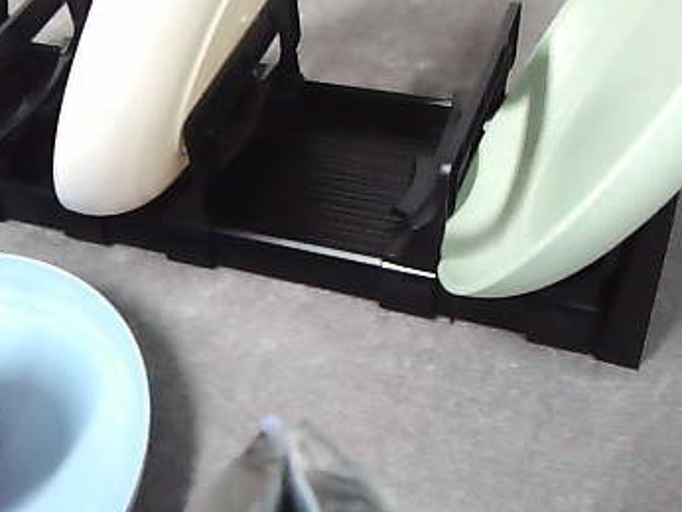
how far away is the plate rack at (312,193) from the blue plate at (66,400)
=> Roughly 5.8 in
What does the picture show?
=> A black rack holds a cream dish and a pale green dish on a grey surface, with a light blue dish lying nearby.
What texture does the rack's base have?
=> It has thin parallel ridges.
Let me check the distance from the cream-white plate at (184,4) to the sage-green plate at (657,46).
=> Roughly 7.1 in
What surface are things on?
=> A plain grey surface
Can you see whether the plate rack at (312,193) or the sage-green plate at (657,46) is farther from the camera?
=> The plate rack
